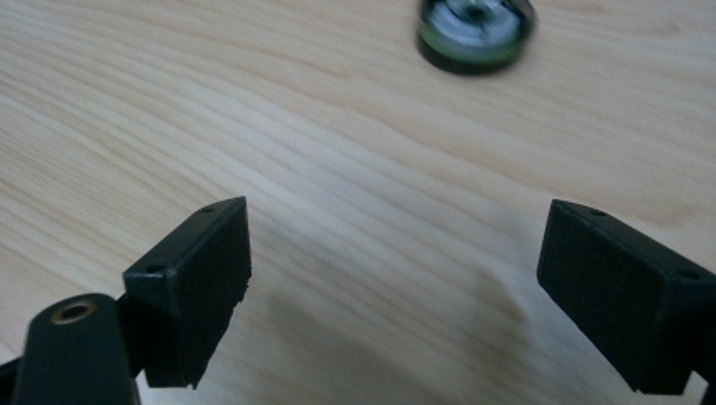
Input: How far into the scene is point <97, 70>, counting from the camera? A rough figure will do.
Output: It's about 16 centimeters away.
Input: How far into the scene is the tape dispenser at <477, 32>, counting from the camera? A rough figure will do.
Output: It's about 15 centimeters away.
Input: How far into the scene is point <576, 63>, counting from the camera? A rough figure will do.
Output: It's about 16 centimeters away.
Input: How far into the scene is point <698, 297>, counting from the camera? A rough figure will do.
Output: It's about 6 centimeters away.
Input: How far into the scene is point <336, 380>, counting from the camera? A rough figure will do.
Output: It's about 10 centimeters away.
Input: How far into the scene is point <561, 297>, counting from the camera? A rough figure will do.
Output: It's about 9 centimeters away.
